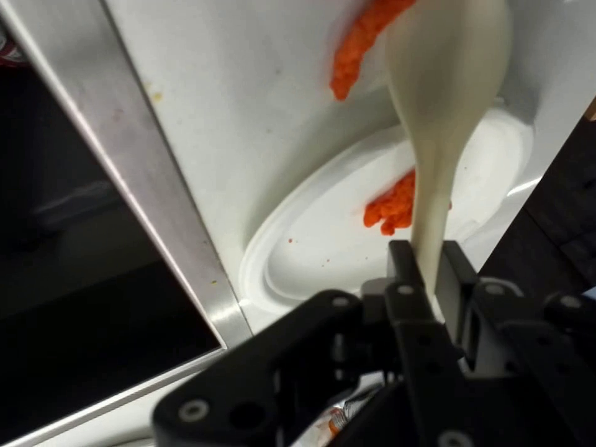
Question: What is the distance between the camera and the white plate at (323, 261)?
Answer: Around 0.235 metres.

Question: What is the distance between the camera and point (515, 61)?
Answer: Around 0.166 metres.

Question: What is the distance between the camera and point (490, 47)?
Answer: Around 0.135 metres.

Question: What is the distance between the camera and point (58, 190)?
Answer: Around 0.392 metres.

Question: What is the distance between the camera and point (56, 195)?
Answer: Around 0.391 metres.

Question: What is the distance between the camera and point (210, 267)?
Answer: Around 0.193 metres.

